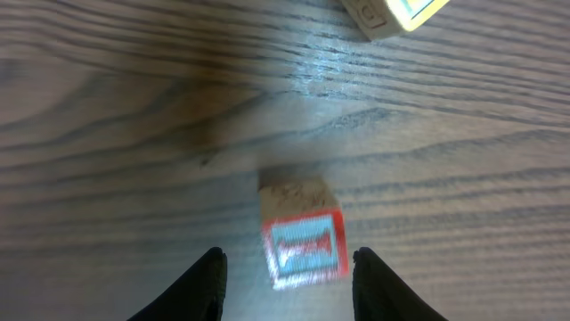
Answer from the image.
- Which is closer: the point at column 127, row 32, the point at column 147, row 275?
- The point at column 127, row 32
- What is the depth value of the point at column 366, row 107?
- ~12.4 cm
- Camera-to-point at column 165, row 53 range?
- ~11.0 cm
- Is the point at column 434, row 136 out past 30 cm from the camera?
- No
- camera to the point at column 109, row 102 distance pls
- ~11.3 cm
